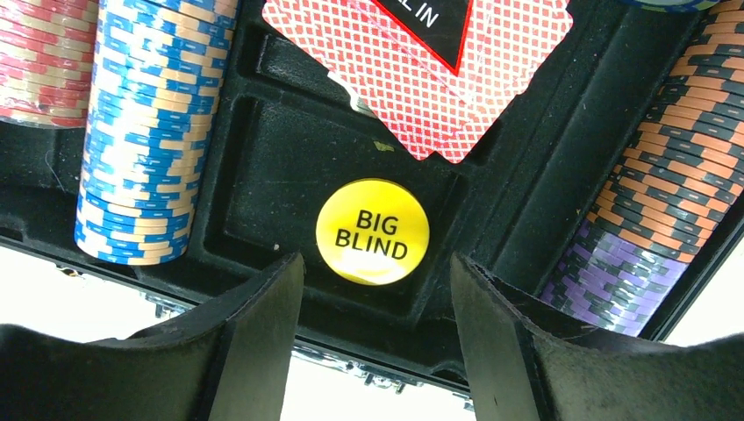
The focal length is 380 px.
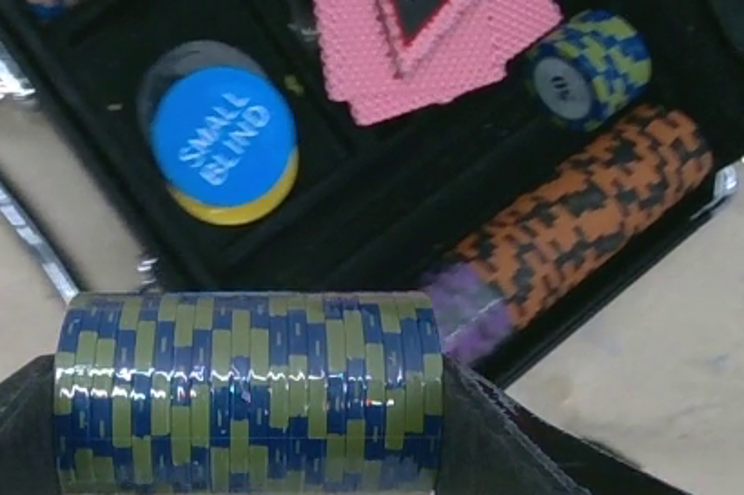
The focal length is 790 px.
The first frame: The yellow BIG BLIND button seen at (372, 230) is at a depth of 0.165 meters.
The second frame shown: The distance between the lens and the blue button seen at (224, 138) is 0.282 meters.
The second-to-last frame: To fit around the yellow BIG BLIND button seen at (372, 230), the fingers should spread 0.050 meters.
